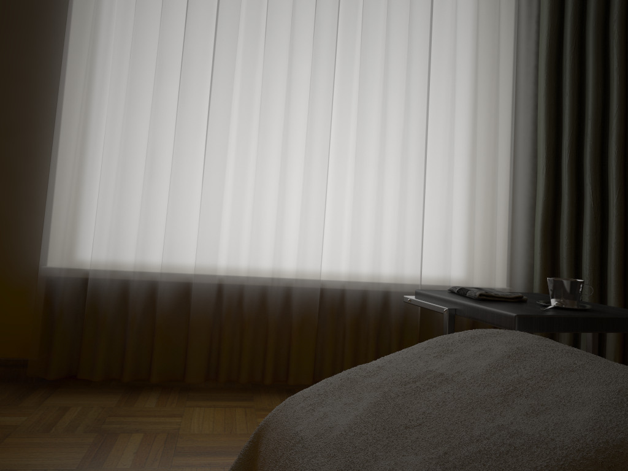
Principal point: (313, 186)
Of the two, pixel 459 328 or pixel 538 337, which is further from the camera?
pixel 459 328

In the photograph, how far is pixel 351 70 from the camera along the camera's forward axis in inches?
97.0

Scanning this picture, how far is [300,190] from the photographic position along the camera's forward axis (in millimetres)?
2395

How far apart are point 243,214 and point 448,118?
3.43 feet

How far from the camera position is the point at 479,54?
257 centimetres

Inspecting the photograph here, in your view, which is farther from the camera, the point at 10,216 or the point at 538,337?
the point at 10,216

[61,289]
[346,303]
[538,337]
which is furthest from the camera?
[346,303]

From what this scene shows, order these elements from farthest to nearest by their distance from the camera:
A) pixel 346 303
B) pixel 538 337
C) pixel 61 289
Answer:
pixel 346 303 → pixel 61 289 → pixel 538 337

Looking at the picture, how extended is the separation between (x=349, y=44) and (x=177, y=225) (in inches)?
43.9

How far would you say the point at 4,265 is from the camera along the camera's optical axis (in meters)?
2.26

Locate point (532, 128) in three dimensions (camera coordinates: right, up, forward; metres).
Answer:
(1.05, 0.28, 2.59)

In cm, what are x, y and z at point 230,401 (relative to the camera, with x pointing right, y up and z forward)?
(-33, -85, 215)

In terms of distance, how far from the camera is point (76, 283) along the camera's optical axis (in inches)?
87.6

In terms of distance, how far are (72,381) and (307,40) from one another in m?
1.80

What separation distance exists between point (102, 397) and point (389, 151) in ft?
5.16

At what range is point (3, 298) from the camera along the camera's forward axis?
225 cm

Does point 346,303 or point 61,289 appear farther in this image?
point 346,303

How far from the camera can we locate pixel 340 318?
2400 millimetres

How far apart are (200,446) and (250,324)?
2.11 feet

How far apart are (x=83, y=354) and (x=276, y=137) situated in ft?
3.93

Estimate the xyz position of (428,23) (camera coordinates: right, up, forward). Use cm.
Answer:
(53, 76, 253)

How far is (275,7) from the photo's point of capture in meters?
2.43

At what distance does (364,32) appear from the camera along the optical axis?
2.47 metres
